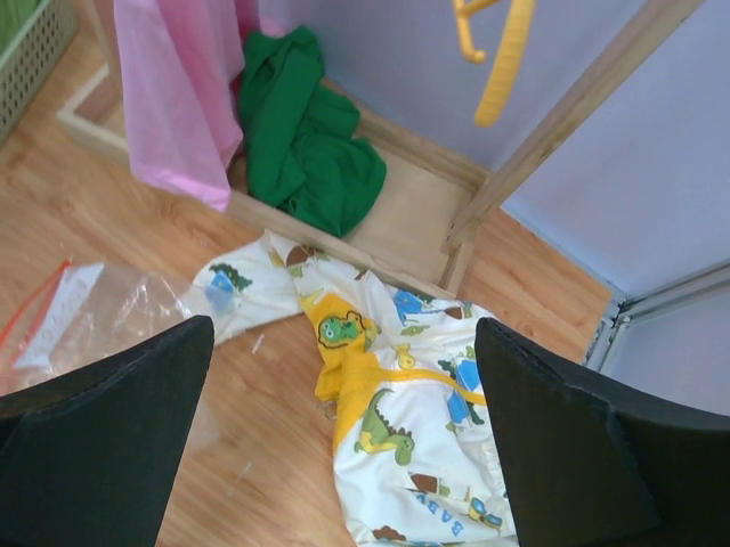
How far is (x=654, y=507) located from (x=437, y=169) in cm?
67.5

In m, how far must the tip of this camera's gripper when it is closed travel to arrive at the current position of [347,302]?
0.418

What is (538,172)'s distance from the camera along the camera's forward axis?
2.151 feet

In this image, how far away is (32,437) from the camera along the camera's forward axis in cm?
6.8

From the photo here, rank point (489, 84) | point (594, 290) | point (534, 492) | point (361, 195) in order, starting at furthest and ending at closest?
point (594, 290) > point (361, 195) > point (489, 84) > point (534, 492)

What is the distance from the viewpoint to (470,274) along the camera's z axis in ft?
2.179

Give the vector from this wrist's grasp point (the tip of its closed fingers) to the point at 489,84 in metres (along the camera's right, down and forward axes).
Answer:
(0.074, -0.118, 0.084)

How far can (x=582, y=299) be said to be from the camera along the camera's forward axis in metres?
0.693

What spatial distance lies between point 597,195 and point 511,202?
129 millimetres

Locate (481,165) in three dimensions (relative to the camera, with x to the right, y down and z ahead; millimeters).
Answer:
(189, -165, 698)

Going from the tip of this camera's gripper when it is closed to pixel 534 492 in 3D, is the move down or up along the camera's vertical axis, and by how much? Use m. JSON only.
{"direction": "down", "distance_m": 0.031}

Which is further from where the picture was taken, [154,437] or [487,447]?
[487,447]

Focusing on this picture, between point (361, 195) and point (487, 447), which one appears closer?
point (487, 447)

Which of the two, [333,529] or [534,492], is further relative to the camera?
[333,529]

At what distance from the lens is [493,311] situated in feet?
2.129

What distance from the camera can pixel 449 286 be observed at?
59.4 centimetres

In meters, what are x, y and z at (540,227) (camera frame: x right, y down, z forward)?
(0.291, -0.070, 0.721)

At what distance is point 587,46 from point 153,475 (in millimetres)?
583

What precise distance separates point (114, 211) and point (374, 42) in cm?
43.8

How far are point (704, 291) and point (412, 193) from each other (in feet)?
1.407

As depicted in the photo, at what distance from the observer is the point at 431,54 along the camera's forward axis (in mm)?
615

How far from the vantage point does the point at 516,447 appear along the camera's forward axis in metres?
0.113

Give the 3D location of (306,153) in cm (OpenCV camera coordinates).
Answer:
(-8.0, -16.8, 63.6)

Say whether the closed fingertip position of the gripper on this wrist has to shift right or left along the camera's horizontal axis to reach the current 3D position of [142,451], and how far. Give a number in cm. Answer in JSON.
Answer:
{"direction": "left", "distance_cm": 4.5}

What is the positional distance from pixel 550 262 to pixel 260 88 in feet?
1.687

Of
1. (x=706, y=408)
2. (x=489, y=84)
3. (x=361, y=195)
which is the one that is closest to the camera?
(x=489, y=84)

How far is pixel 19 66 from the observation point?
0.571 m
